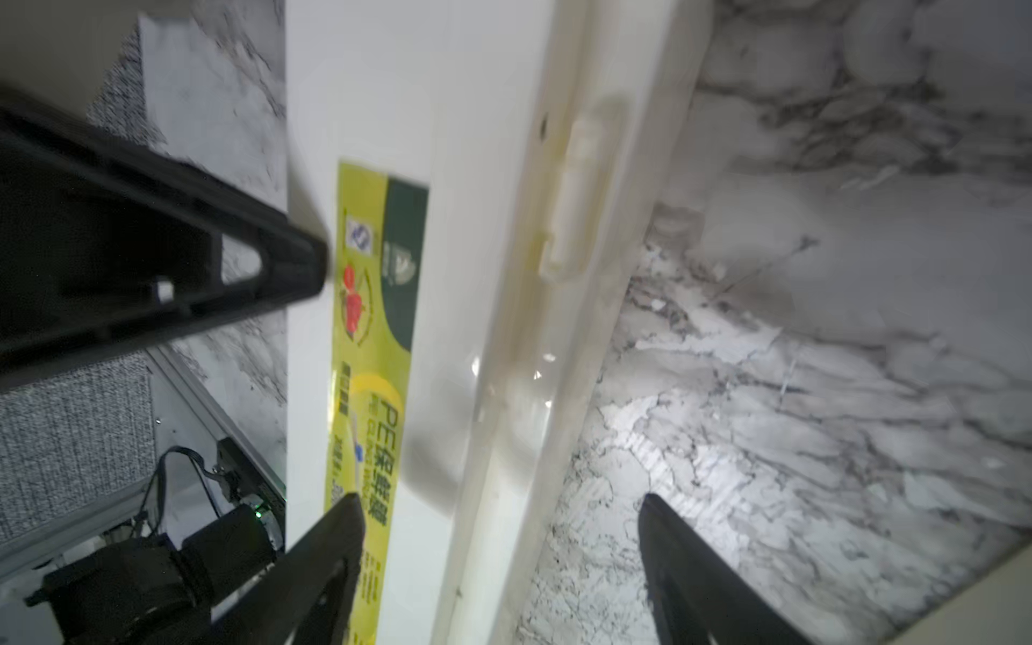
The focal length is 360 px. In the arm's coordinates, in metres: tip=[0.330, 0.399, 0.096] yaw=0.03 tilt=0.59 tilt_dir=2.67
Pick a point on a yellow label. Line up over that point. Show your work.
Yellow label: pixel (381, 207)
Going straight down, the gripper lands at: (599, 403)
Offset right in the picture ≈ -0.034 m
Offset up in the picture ≈ 0.075 m
Picture right, in the arm's axes = (cos(yaw), sin(yaw)) = (cos(0.03), sin(0.03)) = (1.000, 0.030)
Picture up, in the arm's axes = (-sin(yaw), cos(yaw)) = (-0.030, 1.000)
Move = offset right × picture right + offset up × picture up = -0.034 × (1.000, 0.030) + 0.075 × (-0.030, 1.000) = (-0.036, 0.074) m
New position = tip + move = (0.330, 0.399) + (-0.036, 0.074) = (0.294, 0.473) m
Length of the move = √((-0.036)² + 0.074²) = 0.082 m
Lined up already (within 0.02 m)? 0.082 ≥ 0.02, so no
